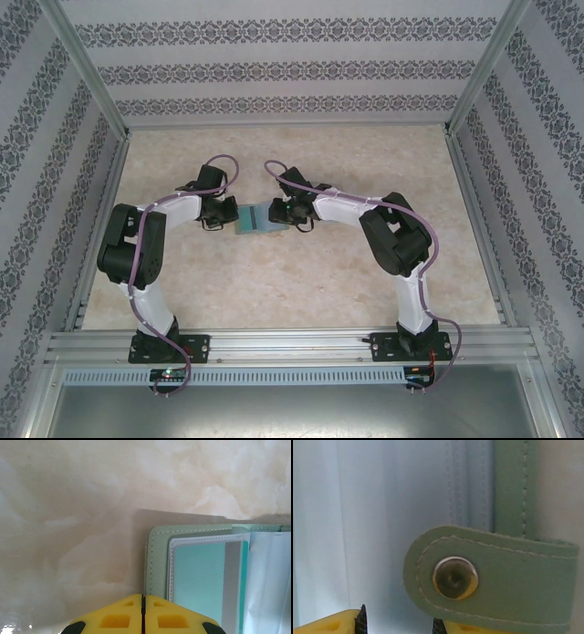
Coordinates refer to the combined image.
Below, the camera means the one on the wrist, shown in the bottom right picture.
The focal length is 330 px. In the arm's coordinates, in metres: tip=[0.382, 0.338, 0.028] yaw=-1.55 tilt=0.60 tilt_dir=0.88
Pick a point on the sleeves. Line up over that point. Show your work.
Sleeves: pixel (356, 516)
Where the gripper would land: (413, 615)
Error right in the picture ≈ -0.016 m
Error up in the picture ≈ 0.030 m
Picture right, in the arm's axes = (cos(yaw), sin(yaw)) = (cos(-1.55), sin(-1.55)) = (0.021, -1.000)
Picture up, in the arm's axes = (-sin(yaw), cos(yaw)) = (1.000, 0.021)
Move = error right × picture right + error up × picture up = -0.016 × (0.021, -1.000) + 0.030 × (1.000, 0.021) = (0.030, 0.017) m
Target = tip + move = (0.382, 0.338) + (0.030, 0.017) = (0.412, 0.355) m
Length of the move = √(0.030² + 0.017²) = 0.034 m
Already lined up (within 0.02 m)? 0.034 ≥ 0.02, so no
